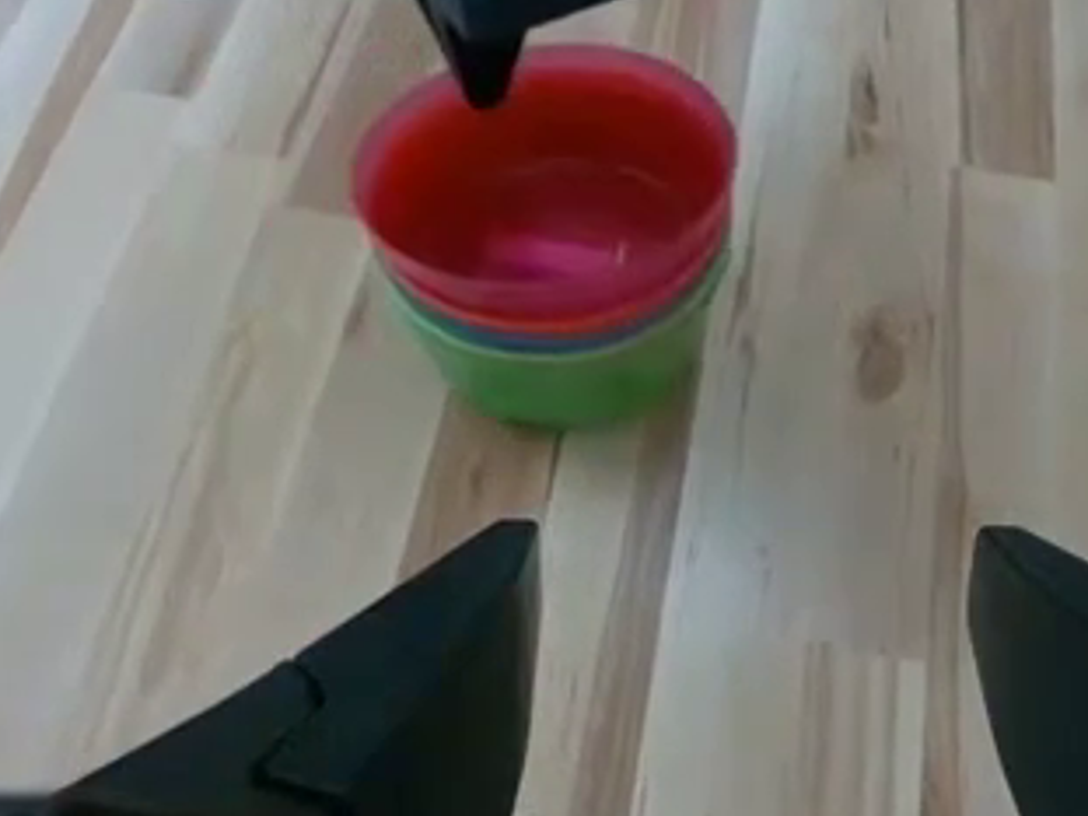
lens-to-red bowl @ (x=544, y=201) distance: 396 millimetres.
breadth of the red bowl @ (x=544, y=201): 118 millimetres.
